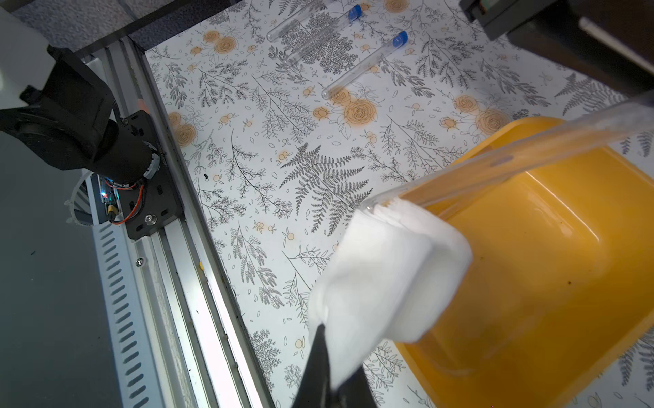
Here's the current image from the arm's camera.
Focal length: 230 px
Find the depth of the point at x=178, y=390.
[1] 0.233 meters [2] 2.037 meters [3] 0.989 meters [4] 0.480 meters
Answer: [1] 0.233 meters
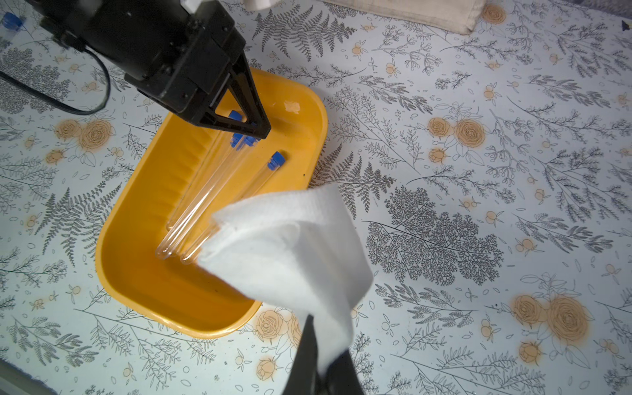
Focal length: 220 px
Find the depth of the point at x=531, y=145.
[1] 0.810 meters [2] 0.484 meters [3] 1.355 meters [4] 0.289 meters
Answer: [4] 0.289 meters
